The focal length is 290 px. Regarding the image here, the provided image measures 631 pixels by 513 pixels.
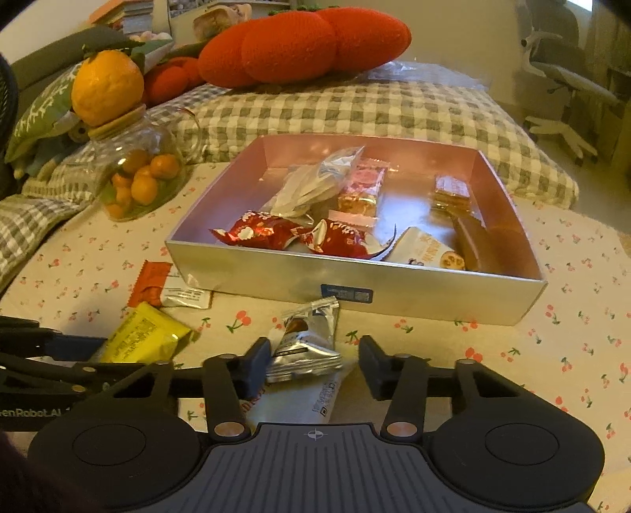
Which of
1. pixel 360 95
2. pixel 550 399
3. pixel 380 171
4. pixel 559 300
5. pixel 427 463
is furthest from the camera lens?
pixel 360 95

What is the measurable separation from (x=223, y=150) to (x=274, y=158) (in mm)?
98

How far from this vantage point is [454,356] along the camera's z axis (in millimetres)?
162

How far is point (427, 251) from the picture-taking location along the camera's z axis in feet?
0.665

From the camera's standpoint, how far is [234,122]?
355 millimetres

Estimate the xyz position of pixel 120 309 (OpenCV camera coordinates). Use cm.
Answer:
(-17.2, 3.3, 21.6)

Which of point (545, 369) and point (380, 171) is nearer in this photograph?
point (545, 369)

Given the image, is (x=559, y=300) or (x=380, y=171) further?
(x=380, y=171)

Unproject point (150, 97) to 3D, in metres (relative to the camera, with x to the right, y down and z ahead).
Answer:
(-0.398, -0.419, 0.531)

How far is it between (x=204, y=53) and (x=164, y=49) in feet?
0.957

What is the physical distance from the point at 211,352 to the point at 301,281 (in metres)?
0.077

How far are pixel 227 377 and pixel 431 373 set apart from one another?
6.2 centimetres

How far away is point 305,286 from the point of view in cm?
18.3

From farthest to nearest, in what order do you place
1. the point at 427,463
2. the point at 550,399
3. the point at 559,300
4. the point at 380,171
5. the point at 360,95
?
the point at 360,95
the point at 380,171
the point at 559,300
the point at 550,399
the point at 427,463

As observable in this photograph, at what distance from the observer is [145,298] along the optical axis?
20.9 centimetres

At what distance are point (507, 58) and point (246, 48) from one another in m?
2.024

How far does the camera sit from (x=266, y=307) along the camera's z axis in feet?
0.662

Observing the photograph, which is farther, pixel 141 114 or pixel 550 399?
pixel 141 114

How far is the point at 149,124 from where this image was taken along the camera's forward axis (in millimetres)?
297

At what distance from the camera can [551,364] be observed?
0.474ft

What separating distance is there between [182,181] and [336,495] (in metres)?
0.394

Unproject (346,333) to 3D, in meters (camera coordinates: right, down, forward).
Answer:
(0.019, 0.038, 0.180)

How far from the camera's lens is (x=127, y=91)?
238 millimetres
